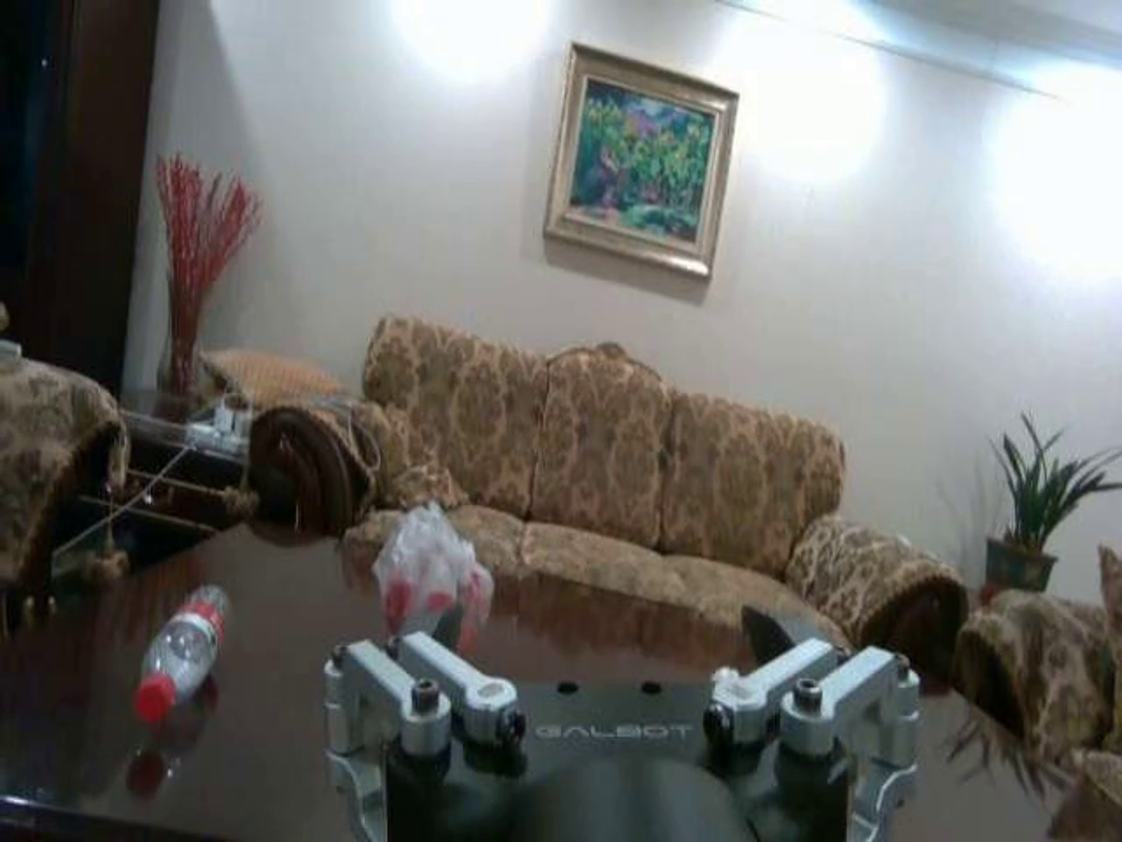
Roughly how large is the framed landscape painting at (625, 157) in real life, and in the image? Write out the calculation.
Real size ≈ 75.9 cm
Edge pixels: (558, 147), (726, 174)
Apparent size = √((726 − 558)² + (174 − 147)²) = 170 px
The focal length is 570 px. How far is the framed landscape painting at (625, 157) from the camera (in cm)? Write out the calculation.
Distance from the camera = focal length × real size / apparent size = 570 × 75.9 / 170 = 254.5 cm
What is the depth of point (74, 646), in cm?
70.1
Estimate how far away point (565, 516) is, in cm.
224.9
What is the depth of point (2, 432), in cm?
114.1
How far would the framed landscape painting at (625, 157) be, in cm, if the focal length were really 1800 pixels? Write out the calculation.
Distance from the camera = focal length × real size / apparent size = 1800 × 75.9 / 170 = 803.6 cm
